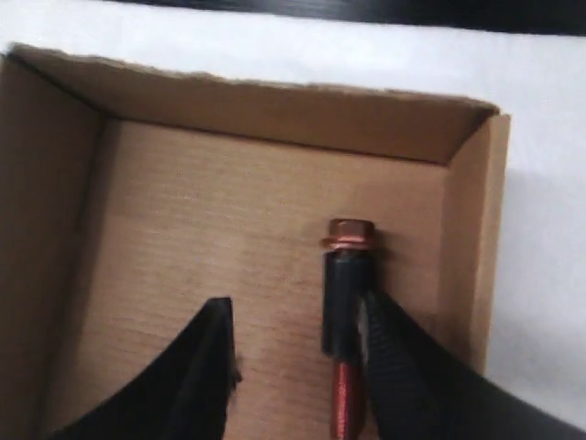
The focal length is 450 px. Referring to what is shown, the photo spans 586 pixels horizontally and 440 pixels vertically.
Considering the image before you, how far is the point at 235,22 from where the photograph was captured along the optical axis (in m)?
0.187

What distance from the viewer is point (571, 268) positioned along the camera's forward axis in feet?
0.495

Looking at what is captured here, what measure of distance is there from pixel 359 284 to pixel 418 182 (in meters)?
0.045

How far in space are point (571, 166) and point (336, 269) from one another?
0.089 meters

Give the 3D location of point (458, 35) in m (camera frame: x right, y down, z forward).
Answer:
(0.062, -0.063, 0.172)

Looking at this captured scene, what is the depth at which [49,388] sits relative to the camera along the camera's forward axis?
0.565 feet

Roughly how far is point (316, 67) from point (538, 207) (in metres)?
0.096

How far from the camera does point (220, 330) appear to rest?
0.336 ft

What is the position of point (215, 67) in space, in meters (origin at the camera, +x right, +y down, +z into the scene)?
(-0.033, -0.054, 0.184)

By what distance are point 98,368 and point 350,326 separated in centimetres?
9.7

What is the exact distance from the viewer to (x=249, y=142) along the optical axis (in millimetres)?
178

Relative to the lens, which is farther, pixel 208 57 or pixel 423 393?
pixel 208 57

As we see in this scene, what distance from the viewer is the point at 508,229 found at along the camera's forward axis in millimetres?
156

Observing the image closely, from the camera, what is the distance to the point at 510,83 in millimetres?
165

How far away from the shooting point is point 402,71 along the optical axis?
17.3 centimetres

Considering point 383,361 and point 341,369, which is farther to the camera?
point 341,369

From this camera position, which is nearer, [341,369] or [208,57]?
[341,369]

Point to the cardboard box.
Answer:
(275,110)
